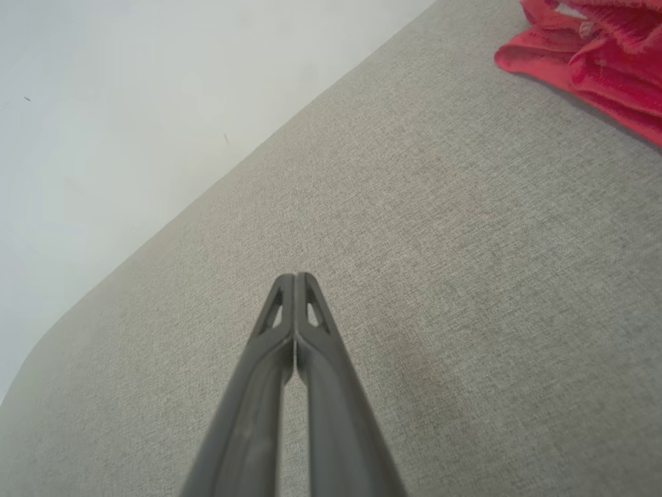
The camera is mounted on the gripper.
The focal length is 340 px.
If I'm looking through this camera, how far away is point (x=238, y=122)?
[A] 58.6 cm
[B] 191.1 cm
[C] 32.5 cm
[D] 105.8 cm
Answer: [A] 58.6 cm
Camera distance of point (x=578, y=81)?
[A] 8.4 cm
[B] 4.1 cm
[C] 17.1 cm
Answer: [C] 17.1 cm
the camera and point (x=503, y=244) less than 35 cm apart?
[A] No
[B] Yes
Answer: [B] Yes
